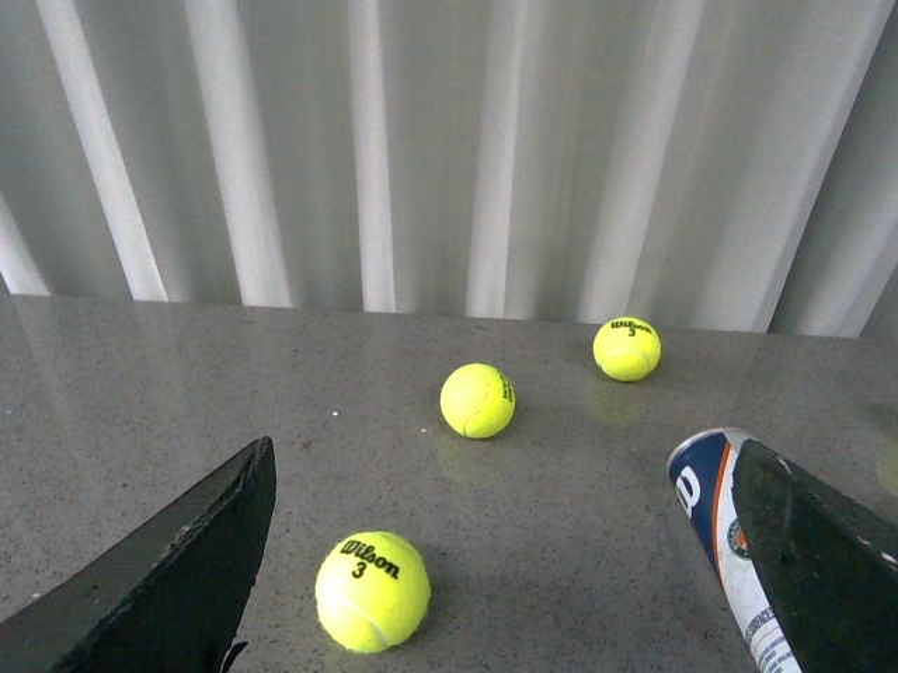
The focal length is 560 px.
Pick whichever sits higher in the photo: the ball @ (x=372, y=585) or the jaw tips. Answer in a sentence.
The jaw tips are higher in the photo.
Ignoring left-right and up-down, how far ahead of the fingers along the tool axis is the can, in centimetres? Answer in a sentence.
The fingertips would draw level with the can after a forward move of 20.4 centimeters.
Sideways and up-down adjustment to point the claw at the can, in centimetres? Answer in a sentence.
Along its own axes, the gripper should go toward the can by 16.1 centimeters to the right and 18.3 centimeters down.
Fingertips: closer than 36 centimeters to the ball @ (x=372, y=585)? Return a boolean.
true
